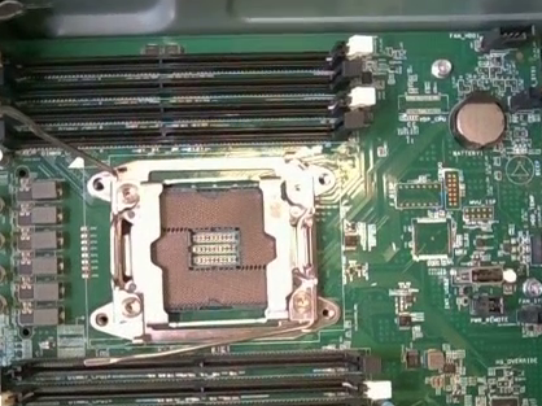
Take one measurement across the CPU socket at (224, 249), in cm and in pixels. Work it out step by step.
True span ~ 8.4 cm
Edges: (112, 253), (316, 247)
Span in pixels = sqrt((316 - 112)**2 + (253 - 247)**2) = 204 px
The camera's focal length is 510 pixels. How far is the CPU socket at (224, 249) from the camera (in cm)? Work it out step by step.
Distance = focal length * true span / span in pixels = 510 * 8.4 / 204 = 21.0 cm
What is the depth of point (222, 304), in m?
0.212
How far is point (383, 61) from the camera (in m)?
0.217
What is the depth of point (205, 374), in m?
0.214
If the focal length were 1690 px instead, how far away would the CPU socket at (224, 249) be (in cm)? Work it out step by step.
Distance = focal length * true span / span in pixels = 1690 * 8.4 / 204 = 69.6 cm
